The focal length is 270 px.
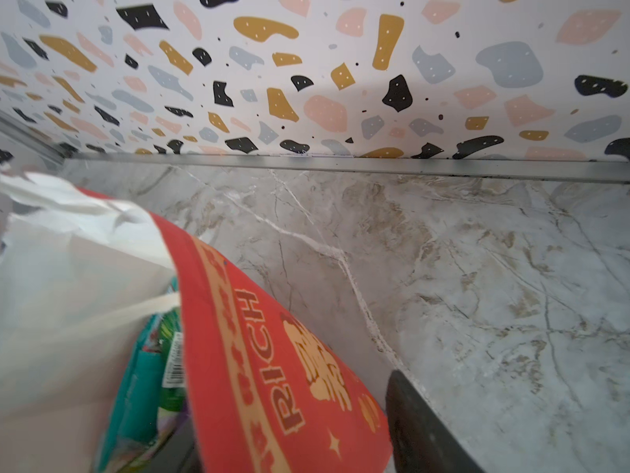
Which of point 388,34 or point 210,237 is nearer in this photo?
point 388,34

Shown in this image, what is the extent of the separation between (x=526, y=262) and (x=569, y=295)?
4.1cm

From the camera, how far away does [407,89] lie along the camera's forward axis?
28.4cm

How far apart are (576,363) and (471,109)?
24.4 cm

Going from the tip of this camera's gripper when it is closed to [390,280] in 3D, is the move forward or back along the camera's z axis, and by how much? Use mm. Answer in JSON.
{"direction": "forward", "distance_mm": 208}

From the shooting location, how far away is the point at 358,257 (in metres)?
0.32

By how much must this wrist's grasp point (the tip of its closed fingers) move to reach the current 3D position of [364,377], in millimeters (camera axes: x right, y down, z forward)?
(53, 86, 181)

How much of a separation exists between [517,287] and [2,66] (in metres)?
0.77

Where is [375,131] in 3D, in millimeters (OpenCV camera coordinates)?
(80, -130, 349)

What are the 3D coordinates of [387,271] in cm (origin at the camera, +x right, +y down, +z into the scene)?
(8.4, 3.8, 30.7)

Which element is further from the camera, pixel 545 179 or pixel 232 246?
pixel 232 246

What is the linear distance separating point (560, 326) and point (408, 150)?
0.24 m

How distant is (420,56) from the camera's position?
0.822ft

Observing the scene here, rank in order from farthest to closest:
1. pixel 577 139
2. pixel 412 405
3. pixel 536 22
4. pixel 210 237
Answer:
pixel 210 237 → pixel 577 139 → pixel 536 22 → pixel 412 405

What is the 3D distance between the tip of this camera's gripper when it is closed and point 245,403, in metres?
0.04

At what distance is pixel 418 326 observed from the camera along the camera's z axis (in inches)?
10.94

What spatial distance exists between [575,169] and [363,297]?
266mm

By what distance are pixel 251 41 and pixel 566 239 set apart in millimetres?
374

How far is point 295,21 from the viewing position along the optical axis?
0.822 ft

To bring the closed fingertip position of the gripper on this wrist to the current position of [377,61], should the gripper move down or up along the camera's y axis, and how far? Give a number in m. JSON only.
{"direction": "up", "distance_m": 0.214}

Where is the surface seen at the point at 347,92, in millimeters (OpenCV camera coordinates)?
(38, -157, 307)

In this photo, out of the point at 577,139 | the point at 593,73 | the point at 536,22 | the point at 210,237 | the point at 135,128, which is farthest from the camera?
the point at 135,128

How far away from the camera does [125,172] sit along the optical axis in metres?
0.53

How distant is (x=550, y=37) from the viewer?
0.696ft

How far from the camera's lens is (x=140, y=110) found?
432mm

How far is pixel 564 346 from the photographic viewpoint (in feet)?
0.78

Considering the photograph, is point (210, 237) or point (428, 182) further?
point (210, 237)
